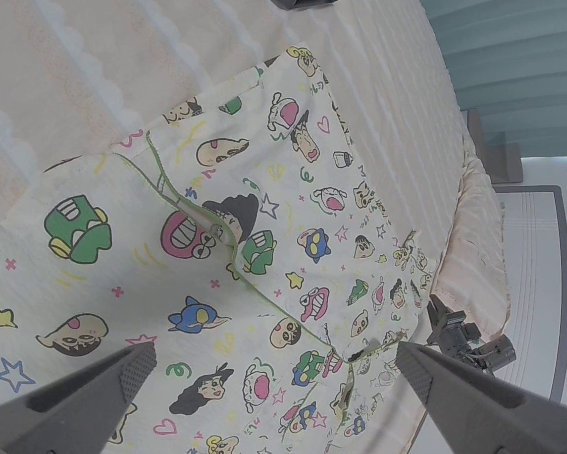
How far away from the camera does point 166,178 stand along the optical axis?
0.182 metres

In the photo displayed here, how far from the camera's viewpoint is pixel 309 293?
0.292 meters

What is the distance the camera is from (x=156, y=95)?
17.7cm

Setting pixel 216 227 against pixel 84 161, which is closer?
pixel 84 161

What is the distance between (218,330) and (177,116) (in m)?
0.185

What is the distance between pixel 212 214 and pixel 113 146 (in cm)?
9.0

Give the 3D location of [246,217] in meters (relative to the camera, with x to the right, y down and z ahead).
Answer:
(-0.030, -0.007, 0.206)

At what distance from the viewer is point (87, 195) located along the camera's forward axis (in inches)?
5.64

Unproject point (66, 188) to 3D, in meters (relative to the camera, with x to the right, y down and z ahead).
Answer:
(-0.141, -0.025, 0.134)

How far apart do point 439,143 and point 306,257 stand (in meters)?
0.645

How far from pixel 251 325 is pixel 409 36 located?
79.3 cm

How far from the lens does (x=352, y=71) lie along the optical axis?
1.171 feet

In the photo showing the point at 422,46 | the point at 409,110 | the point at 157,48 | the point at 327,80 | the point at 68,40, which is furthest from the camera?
the point at 422,46

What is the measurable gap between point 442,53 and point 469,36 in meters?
0.168

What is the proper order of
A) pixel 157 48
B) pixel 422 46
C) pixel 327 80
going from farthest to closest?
pixel 422 46, pixel 327 80, pixel 157 48

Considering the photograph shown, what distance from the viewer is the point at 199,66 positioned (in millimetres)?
198

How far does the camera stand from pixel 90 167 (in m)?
0.143

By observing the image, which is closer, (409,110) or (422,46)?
(409,110)

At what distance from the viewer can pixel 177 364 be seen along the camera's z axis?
0.620ft

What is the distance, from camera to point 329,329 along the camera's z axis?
323 millimetres

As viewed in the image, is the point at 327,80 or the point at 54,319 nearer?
the point at 54,319

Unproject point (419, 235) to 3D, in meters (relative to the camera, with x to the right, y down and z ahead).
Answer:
(0.299, 0.018, 0.531)

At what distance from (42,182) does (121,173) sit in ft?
0.179
